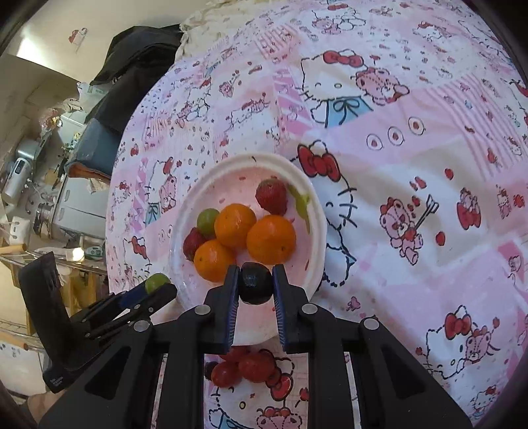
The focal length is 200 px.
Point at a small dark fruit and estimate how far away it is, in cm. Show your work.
Pixel: (254, 286)
Edge pixels: (255, 262), (255, 305)
Size in the image = 305 - 262 = 43 px
Actual size: about 2.5 cm
Depth = focal length * actual size / size in the image = 200 * 2.5 / 43 = 11.6 cm
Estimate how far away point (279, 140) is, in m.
0.198
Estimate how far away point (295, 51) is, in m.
0.226
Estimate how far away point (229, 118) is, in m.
0.276
